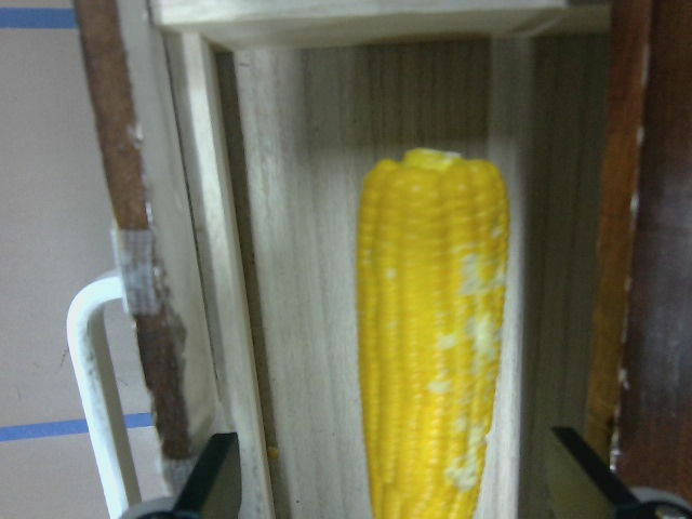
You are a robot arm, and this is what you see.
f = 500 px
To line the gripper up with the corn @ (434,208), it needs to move 1.3 cm right.
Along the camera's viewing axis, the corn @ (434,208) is 14.7 cm out.
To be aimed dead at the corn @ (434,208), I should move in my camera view up.
